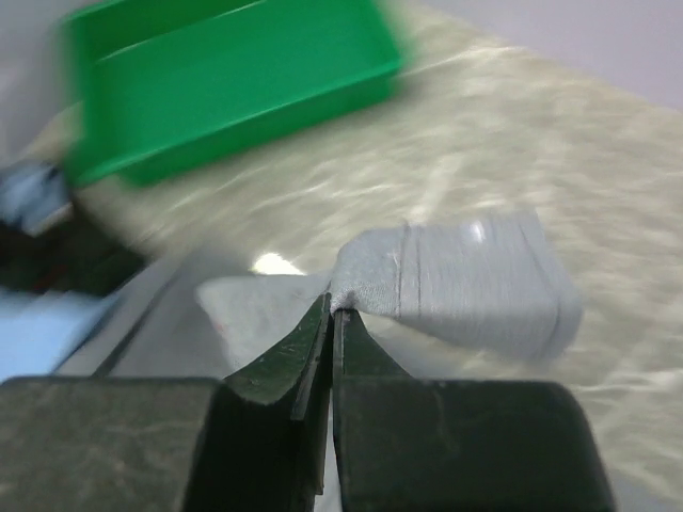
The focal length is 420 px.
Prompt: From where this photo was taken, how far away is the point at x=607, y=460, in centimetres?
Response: approximately 35.2 centimetres

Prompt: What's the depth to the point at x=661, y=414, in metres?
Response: approximately 0.359 metres

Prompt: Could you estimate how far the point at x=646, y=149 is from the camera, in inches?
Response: approximately 17.3 inches

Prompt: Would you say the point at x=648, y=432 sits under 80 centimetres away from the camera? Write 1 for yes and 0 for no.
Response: 1

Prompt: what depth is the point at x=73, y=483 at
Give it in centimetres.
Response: approximately 2.9 centimetres

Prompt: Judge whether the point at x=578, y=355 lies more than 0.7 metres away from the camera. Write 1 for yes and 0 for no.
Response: 0

